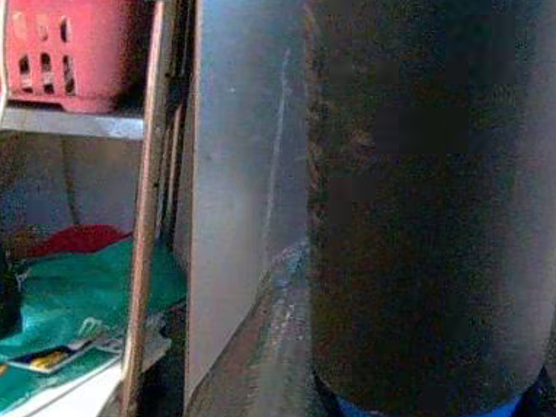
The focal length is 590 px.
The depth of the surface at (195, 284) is 0.428 metres.
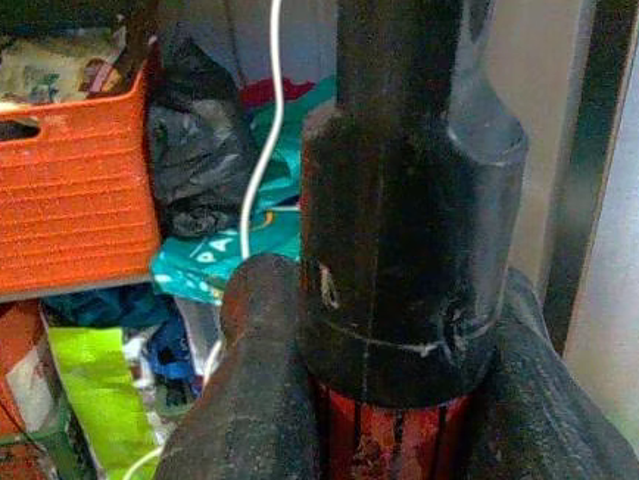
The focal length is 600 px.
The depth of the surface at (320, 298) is 0.065 metres.
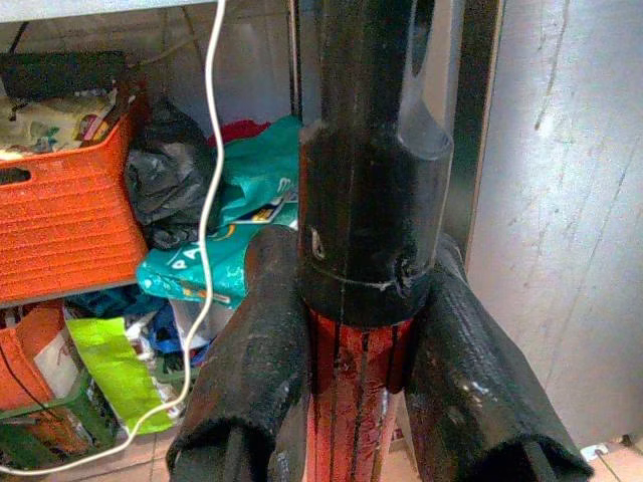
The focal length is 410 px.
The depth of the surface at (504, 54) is 0.307 metres.
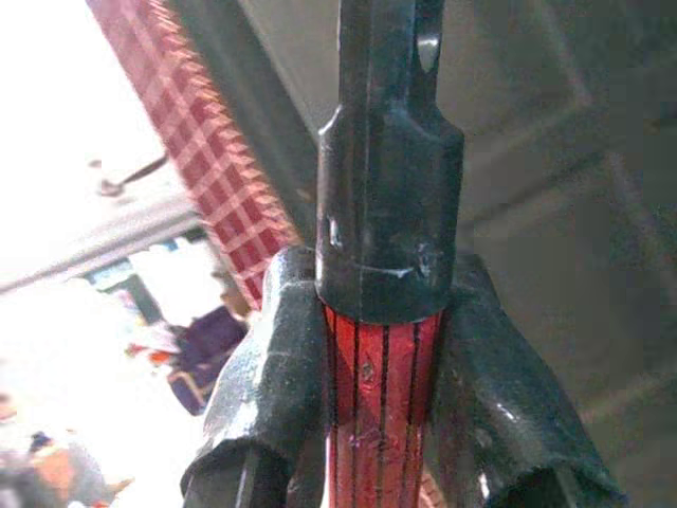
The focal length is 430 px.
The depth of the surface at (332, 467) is 0.092 metres.
